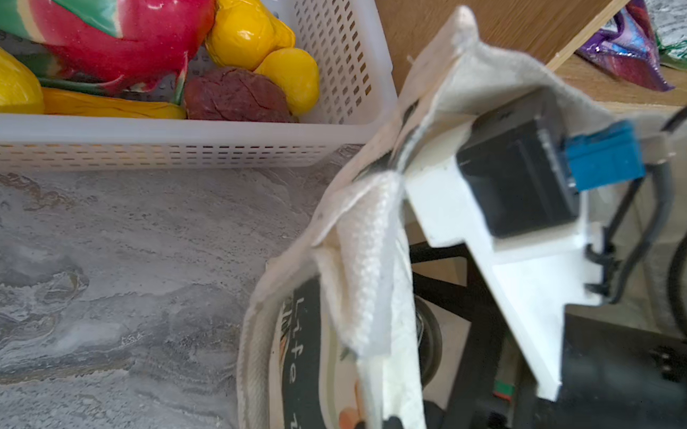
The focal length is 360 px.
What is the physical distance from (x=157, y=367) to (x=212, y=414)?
0.049 meters

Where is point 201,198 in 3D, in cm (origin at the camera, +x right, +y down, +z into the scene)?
(-11.7, -1.2, 31.3)

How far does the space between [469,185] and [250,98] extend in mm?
224

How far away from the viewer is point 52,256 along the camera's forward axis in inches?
10.43

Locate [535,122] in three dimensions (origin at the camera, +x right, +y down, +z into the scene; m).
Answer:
(0.045, -0.020, 0.081)

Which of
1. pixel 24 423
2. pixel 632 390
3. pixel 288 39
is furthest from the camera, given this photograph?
pixel 288 39

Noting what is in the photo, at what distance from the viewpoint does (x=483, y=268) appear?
10.1cm

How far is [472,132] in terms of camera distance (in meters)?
0.094

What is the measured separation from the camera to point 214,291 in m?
0.288

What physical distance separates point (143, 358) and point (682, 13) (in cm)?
49.8

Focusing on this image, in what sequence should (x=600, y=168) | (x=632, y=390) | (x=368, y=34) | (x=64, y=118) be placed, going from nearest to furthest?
(x=600, y=168) < (x=632, y=390) < (x=64, y=118) < (x=368, y=34)

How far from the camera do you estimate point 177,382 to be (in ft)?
0.846

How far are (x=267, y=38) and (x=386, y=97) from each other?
12.4cm

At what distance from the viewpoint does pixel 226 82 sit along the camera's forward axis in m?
0.276

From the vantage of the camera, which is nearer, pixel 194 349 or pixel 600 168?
pixel 600 168

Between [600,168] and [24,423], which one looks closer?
[600,168]

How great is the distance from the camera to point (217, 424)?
255 mm

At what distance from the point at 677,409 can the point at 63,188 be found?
37.0 cm

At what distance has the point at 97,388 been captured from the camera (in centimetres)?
24.4

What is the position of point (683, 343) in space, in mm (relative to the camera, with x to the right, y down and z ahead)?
(130, 46, 122)

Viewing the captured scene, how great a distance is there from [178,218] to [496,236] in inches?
10.48

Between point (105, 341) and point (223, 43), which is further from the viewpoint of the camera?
point (223, 43)

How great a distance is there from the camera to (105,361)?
25.0 cm
